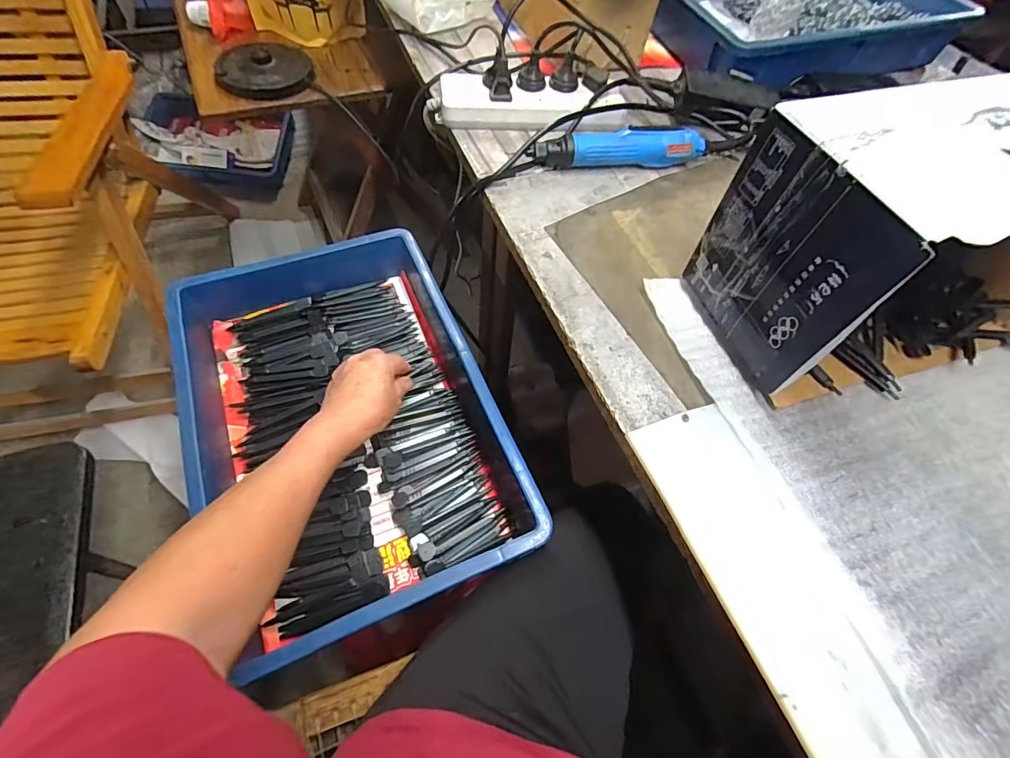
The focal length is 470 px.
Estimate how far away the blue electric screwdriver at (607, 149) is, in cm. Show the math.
Edge pixels: (531, 150), (706, 148)
Real span parallel to the image plane ≈ 20.3 cm
Span in the image = sqrt((706 - 531)^2 + (150 - 148)^2) = 175 px
Depth = focal length * real span / span in the image = 470 * 20.3 / 175 = 54.5 cm
